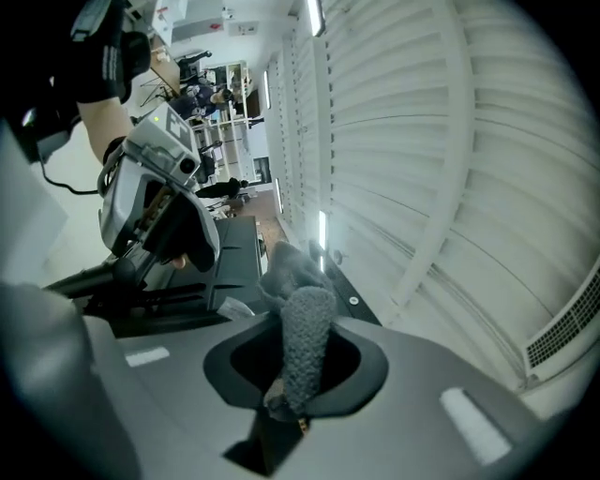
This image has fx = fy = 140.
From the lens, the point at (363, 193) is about 1.55 m away.
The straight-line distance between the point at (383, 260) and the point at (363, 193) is 0.80 m.
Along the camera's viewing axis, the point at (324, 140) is 1.79 m out.
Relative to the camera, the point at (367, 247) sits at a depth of 1.67 m.
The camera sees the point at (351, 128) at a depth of 1.39 m.
